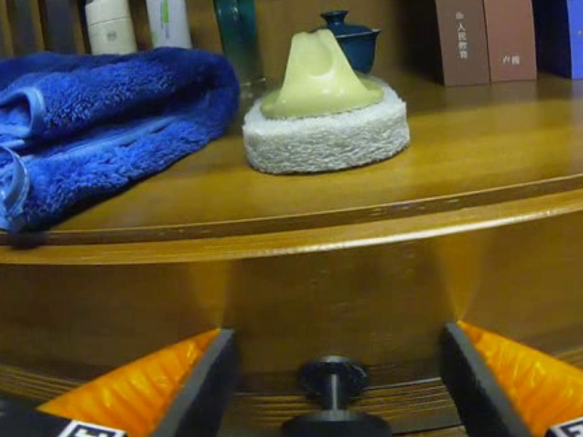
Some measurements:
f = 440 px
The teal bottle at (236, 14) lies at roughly 33.5 cm from the camera.
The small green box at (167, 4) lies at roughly 33.4 cm from the camera.
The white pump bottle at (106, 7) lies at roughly 33.4 cm from the camera.
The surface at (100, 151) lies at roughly 18.0 cm from the camera.
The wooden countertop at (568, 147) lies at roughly 14.9 cm from the camera.
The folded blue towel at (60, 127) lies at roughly 16.9 cm from the camera.
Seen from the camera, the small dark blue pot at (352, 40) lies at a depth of 30.9 cm.
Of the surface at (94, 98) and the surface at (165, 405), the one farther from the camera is the surface at (94, 98).
